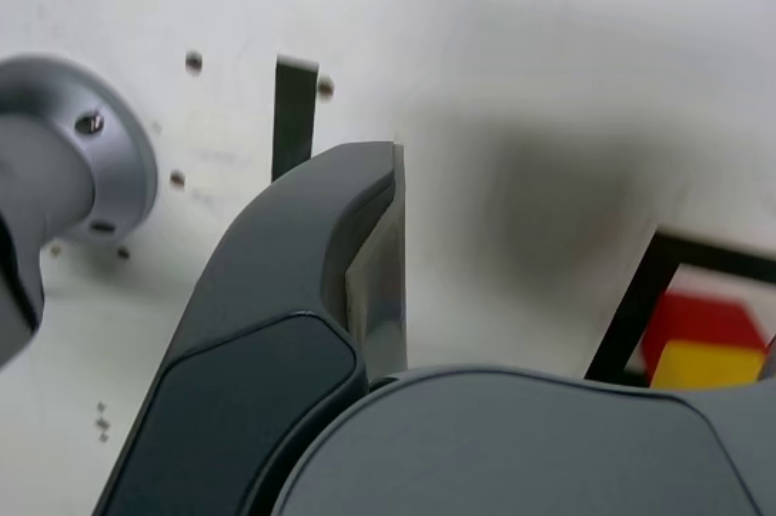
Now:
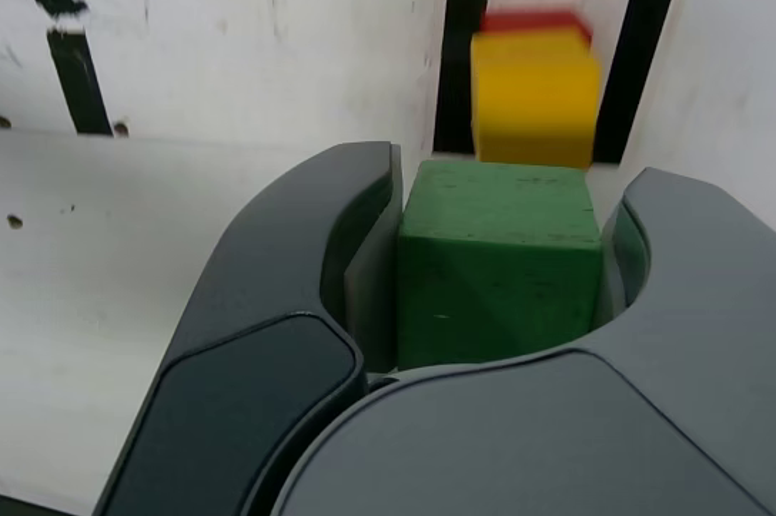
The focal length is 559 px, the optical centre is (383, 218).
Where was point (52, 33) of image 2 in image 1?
hidden
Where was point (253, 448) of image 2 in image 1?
on the gripper
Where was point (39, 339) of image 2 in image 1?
hidden
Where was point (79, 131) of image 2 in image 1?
hidden
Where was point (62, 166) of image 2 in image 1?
hidden
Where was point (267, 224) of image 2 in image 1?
on the gripper
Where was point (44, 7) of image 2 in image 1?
hidden
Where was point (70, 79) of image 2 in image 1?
hidden
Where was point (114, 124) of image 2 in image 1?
hidden
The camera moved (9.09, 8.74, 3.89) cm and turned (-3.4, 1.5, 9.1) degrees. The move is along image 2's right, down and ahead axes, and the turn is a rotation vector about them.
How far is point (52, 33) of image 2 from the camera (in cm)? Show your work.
Same point in image 1: hidden, so can't triangulate
Depth ≈ 26.2 cm
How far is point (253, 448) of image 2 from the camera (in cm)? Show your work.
Same point in image 1: it moves with the camera, so can't triangulate
Depth ≈ 6.1 cm
